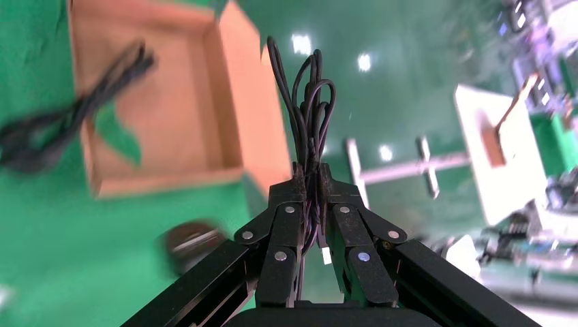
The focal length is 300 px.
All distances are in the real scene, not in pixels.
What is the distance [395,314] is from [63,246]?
35.8 centimetres

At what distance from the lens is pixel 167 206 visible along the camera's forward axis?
0.380 meters

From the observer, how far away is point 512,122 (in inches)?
56.06

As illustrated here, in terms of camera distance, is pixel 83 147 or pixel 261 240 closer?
pixel 261 240

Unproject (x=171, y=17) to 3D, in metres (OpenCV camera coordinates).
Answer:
(-0.160, -0.200, 0.394)

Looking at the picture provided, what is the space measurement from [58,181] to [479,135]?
4.576ft

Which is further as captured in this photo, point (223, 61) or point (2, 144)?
point (223, 61)

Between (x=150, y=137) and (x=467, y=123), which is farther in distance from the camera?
(x=467, y=123)

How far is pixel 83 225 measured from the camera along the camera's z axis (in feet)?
1.052

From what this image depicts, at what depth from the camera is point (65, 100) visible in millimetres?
334

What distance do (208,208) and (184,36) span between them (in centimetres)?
25.7

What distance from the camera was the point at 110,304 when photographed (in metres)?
0.322

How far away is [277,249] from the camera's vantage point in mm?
91

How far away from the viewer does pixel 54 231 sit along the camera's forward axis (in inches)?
12.00

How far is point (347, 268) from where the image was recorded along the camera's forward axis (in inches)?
3.56

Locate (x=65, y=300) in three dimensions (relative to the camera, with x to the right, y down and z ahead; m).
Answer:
(-0.229, 0.136, 0.298)

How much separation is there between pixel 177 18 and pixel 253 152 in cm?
21.7
